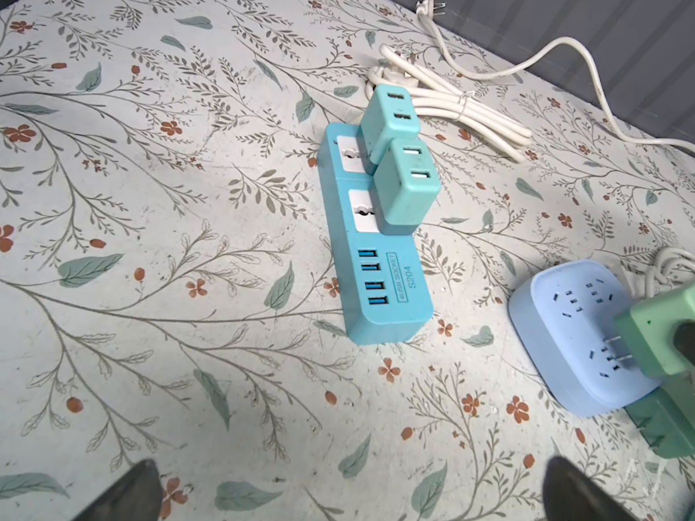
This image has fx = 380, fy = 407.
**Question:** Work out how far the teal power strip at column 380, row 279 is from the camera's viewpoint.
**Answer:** 0.240 meters

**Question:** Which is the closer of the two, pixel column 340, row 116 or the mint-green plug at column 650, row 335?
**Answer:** the mint-green plug at column 650, row 335

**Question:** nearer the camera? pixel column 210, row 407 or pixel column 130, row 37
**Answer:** pixel column 210, row 407

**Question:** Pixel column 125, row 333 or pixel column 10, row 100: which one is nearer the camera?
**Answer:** pixel column 125, row 333

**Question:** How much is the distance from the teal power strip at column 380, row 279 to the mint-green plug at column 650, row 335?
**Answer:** 0.167 meters

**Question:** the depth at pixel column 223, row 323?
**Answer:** 0.230 meters

